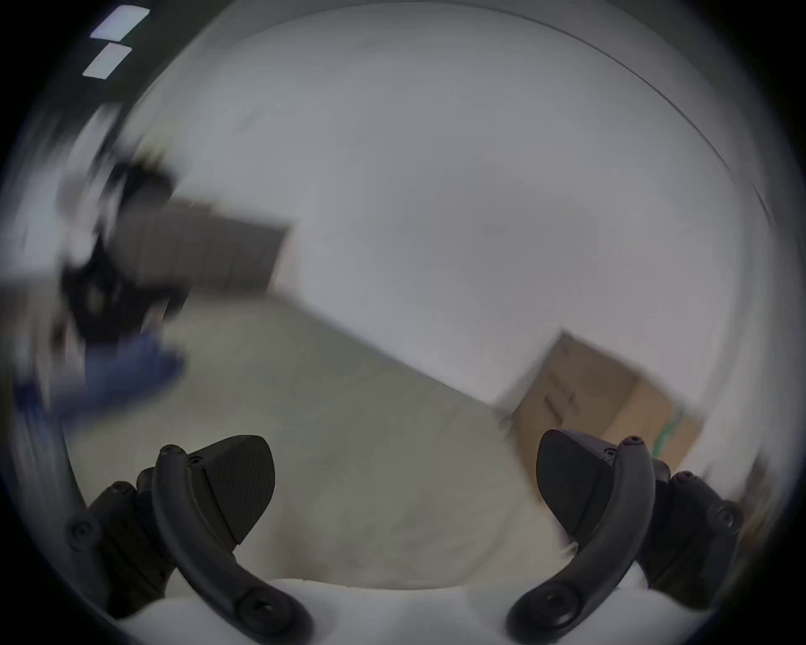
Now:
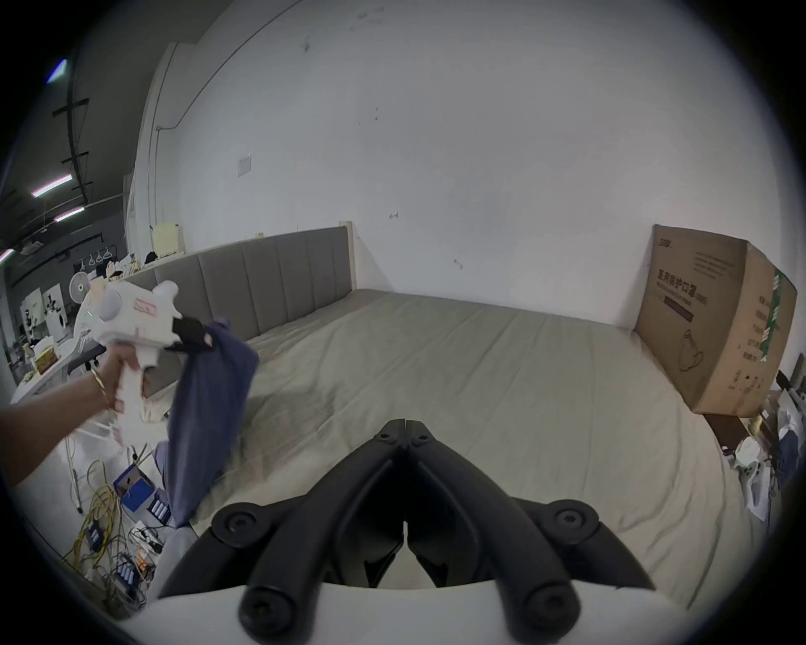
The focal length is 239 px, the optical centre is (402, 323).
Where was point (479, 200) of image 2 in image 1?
[405, 250]
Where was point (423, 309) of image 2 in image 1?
[317, 330]
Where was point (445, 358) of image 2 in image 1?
[304, 378]
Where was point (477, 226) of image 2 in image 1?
[395, 273]
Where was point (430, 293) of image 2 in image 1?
[334, 317]
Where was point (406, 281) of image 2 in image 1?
[318, 299]
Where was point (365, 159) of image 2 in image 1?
[328, 176]
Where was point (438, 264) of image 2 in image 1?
[349, 294]
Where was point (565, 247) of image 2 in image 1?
[468, 318]
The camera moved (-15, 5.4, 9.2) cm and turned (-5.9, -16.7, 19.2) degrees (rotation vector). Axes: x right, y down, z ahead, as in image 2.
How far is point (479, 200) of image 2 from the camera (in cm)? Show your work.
In image 1: (405, 250)
Lens distortion: too large to triangulate
Estimated depth ≈ 92.4 cm
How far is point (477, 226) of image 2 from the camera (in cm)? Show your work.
In image 1: (395, 273)
Lens distortion: too large to triangulate
Estimated depth ≈ 97.4 cm
